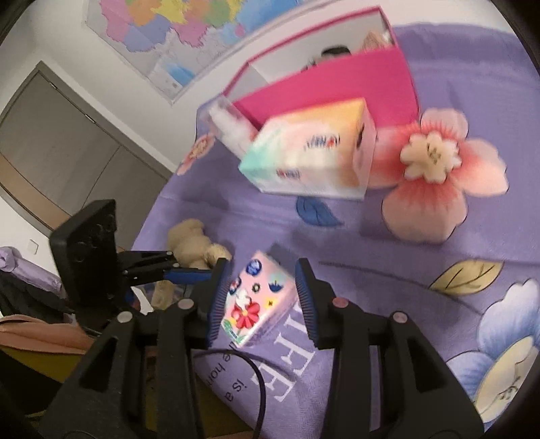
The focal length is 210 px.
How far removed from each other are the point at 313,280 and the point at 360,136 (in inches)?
4.86

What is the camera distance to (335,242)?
163mm

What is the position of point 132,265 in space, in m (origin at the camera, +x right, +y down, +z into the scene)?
(-0.148, 0.061, 0.200)

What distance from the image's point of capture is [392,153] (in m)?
0.169

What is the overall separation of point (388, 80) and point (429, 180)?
0.095 metres

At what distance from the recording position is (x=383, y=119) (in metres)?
0.176

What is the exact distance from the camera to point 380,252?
0.133 metres

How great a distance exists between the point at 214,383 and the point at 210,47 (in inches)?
25.97

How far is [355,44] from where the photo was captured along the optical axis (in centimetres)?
22.5

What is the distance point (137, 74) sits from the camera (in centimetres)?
60.2

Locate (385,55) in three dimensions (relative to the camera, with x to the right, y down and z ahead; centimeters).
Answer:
(10.1, -12.8, 11.1)

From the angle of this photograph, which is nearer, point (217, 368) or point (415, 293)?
point (415, 293)

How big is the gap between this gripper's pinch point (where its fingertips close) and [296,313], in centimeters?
5.8

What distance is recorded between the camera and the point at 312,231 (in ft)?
0.602

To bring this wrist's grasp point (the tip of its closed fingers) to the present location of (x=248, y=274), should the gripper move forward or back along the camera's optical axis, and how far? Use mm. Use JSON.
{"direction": "forward", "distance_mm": 43}

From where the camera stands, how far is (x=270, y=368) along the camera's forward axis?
0.136 meters

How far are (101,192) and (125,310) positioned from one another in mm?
1418

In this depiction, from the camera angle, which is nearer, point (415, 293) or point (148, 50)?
point (415, 293)

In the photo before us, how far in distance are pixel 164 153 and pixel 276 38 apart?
50.55 inches

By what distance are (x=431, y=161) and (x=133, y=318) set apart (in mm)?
229

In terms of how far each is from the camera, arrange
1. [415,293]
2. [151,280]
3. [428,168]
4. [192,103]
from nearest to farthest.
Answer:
1. [415,293]
2. [428,168]
3. [151,280]
4. [192,103]

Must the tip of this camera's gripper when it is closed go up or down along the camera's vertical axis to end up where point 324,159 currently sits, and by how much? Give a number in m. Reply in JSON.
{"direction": "up", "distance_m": 0.076}

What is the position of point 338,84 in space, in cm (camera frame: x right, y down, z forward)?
(7.3, -12.2, 16.3)

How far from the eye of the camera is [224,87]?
542mm

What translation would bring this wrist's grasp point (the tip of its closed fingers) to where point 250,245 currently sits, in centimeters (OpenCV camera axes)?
(-1.4, 0.0, 9.8)

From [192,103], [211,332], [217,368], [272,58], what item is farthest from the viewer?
[192,103]

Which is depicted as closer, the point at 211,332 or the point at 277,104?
the point at 211,332
